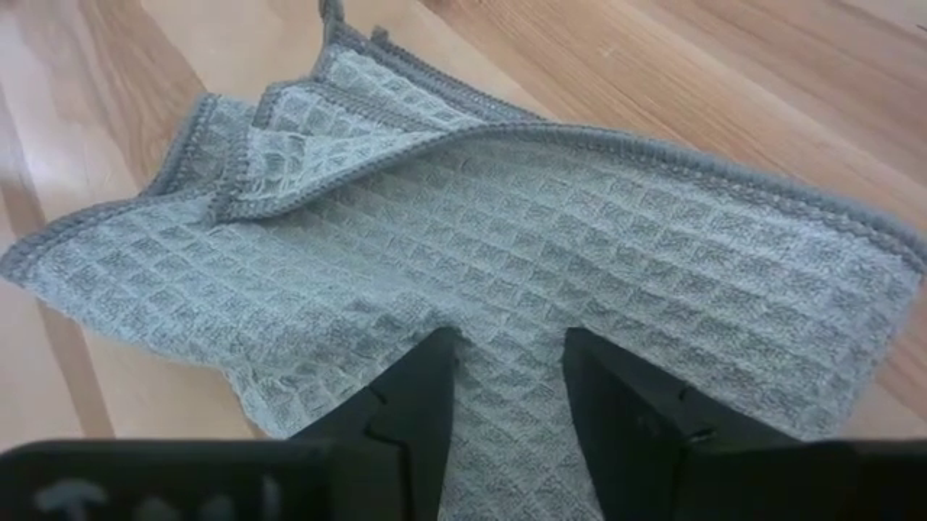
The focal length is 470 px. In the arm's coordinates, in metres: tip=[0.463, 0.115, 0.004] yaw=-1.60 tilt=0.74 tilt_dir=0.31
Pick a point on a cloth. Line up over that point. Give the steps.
Cloth: pixel (507, 391)
Going straight down, the gripper lands at: (516, 346)
Gap right in the picture ≈ -0.003 m
Gap up in the picture ≈ -0.010 m
Picture right, in the arm's axes = (cos(yaw), sin(yaw)) = (cos(-1.60), sin(-1.60)) = (-0.029, -1.000)
Picture up, in the arm's axes = (-sin(yaw), cos(yaw)) = (1.000, -0.029)
Move = gap right * picture right + gap up * picture up = -0.003 * (-0.029, -1.000) + (-0.010) * (1.000, -0.029) = (-0.010, 0.003) m
New position = tip + move = (0.463, 0.115) + (-0.010, 0.003) = (0.453, 0.118) m
Length of the move = sqrt((-0.010)^2 + 0.003^2) = 0.010 m
Lined up before moving (within 0.02 m)? 0.010 < 0.02, so yes
